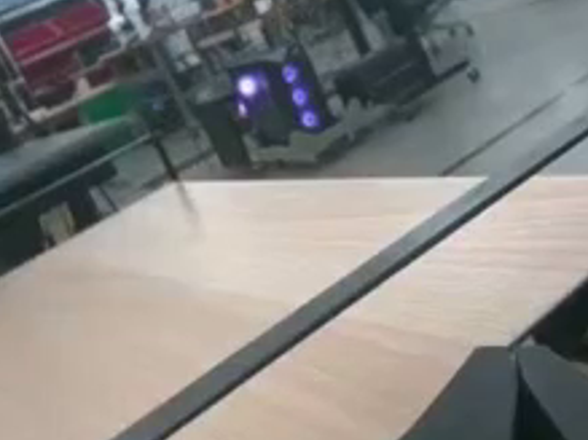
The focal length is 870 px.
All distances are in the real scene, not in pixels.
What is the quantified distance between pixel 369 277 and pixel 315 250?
0.470 feet

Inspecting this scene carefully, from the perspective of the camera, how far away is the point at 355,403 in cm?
20.2

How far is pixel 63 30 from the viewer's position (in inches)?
181.54

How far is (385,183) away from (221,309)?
0.10m

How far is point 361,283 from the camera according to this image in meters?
0.18

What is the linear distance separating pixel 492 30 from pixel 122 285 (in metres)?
4.91

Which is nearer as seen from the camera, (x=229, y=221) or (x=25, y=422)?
(x=25, y=422)

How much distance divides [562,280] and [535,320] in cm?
1.8

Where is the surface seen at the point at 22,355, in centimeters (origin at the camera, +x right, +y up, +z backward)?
(-10.4, -5.3, -36.1)

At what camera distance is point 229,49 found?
470.8 cm

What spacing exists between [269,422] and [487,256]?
78mm

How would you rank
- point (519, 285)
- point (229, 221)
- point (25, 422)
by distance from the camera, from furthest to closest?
point (229, 221) → point (25, 422) → point (519, 285)

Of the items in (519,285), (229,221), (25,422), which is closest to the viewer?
(519,285)

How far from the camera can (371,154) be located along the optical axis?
14.144 ft

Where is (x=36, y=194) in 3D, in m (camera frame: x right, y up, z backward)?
(-0.299, 0.030, -1.089)

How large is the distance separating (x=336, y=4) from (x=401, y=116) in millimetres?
698

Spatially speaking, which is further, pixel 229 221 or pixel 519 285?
pixel 229 221

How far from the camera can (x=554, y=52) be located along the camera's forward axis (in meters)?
4.58

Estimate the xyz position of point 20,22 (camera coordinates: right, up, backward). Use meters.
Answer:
(-1.330, 0.980, -4.563)

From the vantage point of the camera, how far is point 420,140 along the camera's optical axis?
13.646 feet

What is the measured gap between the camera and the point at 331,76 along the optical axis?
472.8 centimetres

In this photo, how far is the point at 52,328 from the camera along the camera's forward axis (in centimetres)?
37.5
